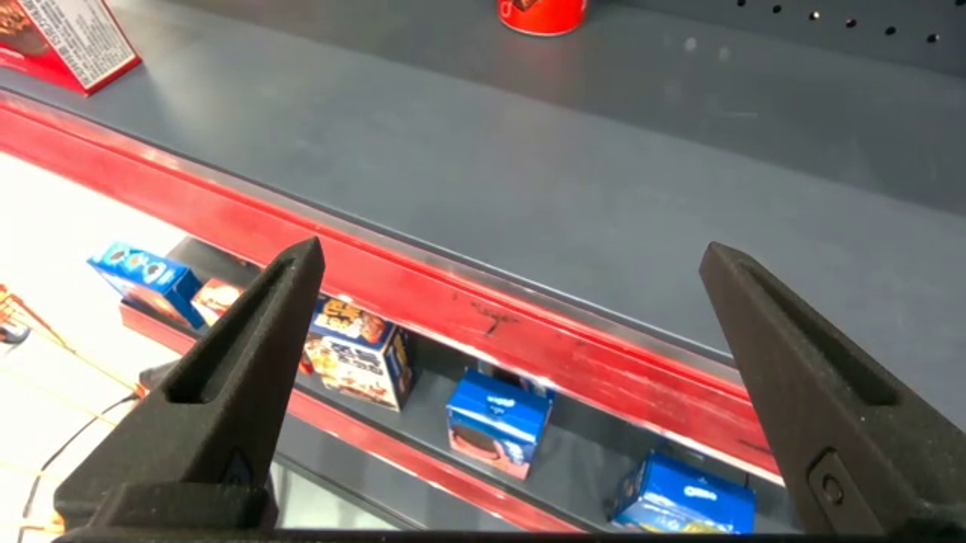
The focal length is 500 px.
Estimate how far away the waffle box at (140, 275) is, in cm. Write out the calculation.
True span ≈ 14.2 cm
Edge pixels: (95, 255), (191, 298)
Apparent span = √((191 - 95)² + (298 - 255)²) = 105 px
Distance = focal length · true span / apparent span = 500 · 14.2 / 105 = 67.6 cm
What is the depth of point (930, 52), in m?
0.356
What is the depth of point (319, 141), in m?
0.313
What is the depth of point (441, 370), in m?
0.642
